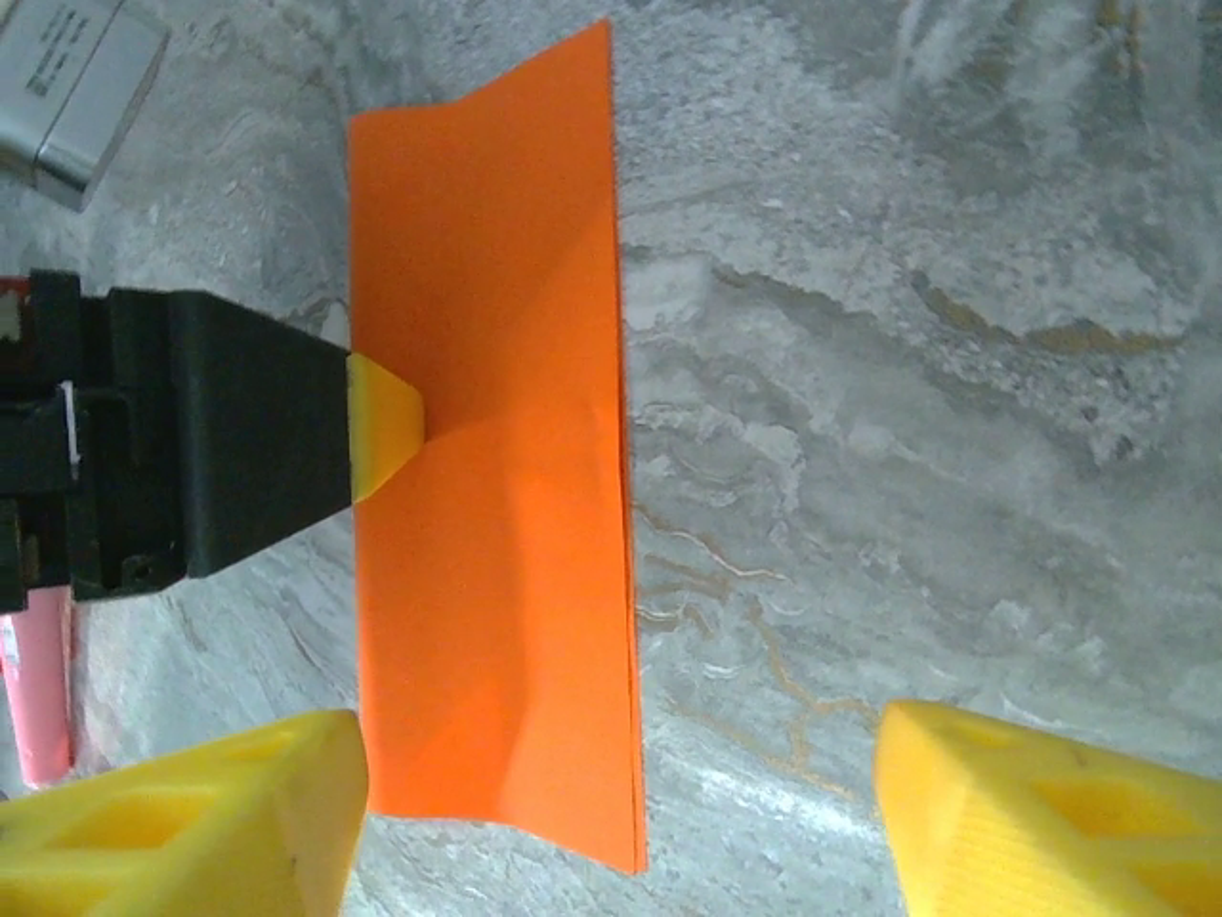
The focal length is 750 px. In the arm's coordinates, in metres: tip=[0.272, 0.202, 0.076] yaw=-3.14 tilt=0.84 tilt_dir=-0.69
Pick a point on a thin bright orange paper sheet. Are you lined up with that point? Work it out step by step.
Thin bright orange paper sheet: pixel (493, 549)
Spot straight below the gripper: (833, 659)
Gap right in the picture ~ -0.093 m
Gap up in the picture ~ 0.018 m
Picture right, in the arm's axes = (cos(yaw), sin(yaw)) = (cos(-3.14), sin(-3.14)) = (-1.000, -0.002)
Picture up, in the arm's axes = (-sin(yaw), cos(yaw)) = (0.002, -1.000)
Move = gap right * picture right + gap up * picture up = -0.093 * (-1.000, -0.002) + 0.018 * (0.002, -1.000) = (0.093, -0.018) m
Goal = tip + move = (0.272, 0.202) + (0.093, -0.018) = (0.365, 0.184) m
Length of the move = sqrt(0.093**2 + (-0.018)**2) = 0.095 m
Lined up (within 0.02 m)? 0.095 >= 0.02, so no
